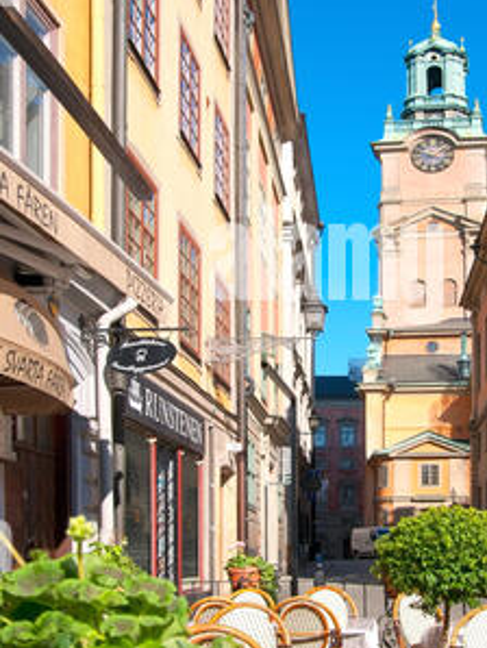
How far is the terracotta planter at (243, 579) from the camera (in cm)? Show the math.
Edge pixels: (228, 577), (260, 577)
Physical size ~ 37.1 cm
Apparent size = 260 - 228 = 32 px
Focal length ~ 1270 px
Depth = focal length * physical size / apparent size = 1270 * 37.1 / 32 = 1472.4 cm
